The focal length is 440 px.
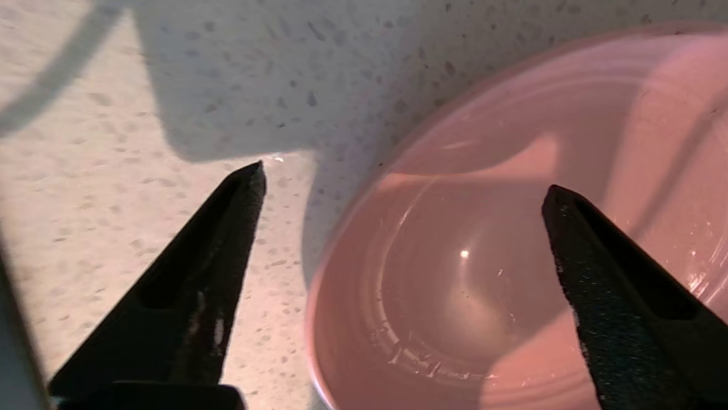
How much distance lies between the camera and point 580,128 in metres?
0.157

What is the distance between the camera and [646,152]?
16.7 cm

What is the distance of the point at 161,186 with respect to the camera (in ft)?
0.471

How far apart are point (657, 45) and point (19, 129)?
19.3 centimetres

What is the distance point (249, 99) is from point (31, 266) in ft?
0.316

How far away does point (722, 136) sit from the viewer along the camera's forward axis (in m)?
0.164

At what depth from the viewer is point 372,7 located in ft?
0.420

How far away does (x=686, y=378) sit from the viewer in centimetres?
7.4

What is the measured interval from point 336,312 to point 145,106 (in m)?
0.093

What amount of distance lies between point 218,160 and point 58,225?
0.188ft

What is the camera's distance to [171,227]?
0.152 metres

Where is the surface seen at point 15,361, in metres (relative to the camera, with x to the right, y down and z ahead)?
(-0.133, 0.060, 0.165)

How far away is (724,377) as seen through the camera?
7.4 centimetres

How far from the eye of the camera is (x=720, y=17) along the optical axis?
0.495 ft

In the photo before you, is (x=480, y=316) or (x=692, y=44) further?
(x=480, y=316)

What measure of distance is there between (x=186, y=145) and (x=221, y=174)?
0.57 inches

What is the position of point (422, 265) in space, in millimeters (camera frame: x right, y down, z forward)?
(23, 24, 174)

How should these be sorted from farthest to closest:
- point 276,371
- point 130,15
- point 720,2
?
point 276,371 > point 720,2 > point 130,15

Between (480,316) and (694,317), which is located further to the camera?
(480,316)

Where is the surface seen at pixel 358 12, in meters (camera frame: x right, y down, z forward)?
(-0.002, -0.056, 0.128)

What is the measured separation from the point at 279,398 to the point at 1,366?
4.40 inches

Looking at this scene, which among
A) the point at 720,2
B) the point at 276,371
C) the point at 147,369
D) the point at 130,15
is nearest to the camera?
the point at 147,369
